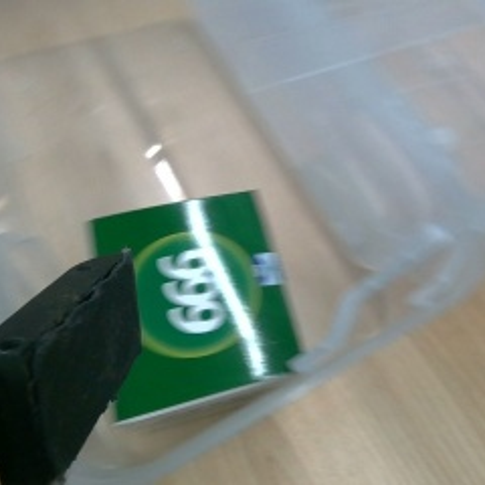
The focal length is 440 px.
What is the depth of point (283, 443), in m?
0.232
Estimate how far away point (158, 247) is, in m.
0.226
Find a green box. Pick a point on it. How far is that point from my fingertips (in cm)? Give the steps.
Where the fingertips would meet: at (325, 267), depth ≈ 11.2 cm
Green box: at (221, 346), depth ≈ 21.2 cm
Ahead = object depth − fingertip depth = 21.2 − 11.2 = 10.0 cm
Right of the fingertips ≈ -4.2 cm
Down from the fingertips ≈ 4.4 cm
Straight-line distance = √(ahead² + right² + down²) = √(10.0² + (-4.2)² + 4.4²) = 11.7 cm
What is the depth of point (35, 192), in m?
0.276
